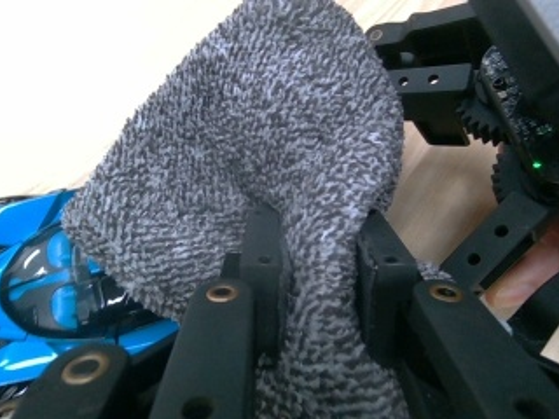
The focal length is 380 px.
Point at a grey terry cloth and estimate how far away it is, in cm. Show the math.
Location: (254, 131)
Edge pixels: (63, 215), (384, 208)
Apparent size = sqrt((384 - 63)^2 + (215 - 208)^2) = 321 px
Real size ≈ 8.4 cm
Distance from the camera = focal length * real size / apparent size = 380 * 8.4 / 321 = 9.9 cm
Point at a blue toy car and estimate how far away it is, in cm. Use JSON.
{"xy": [9, 288], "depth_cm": 12.0}
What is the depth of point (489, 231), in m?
0.10
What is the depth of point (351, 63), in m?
0.10
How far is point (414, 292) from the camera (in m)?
0.07
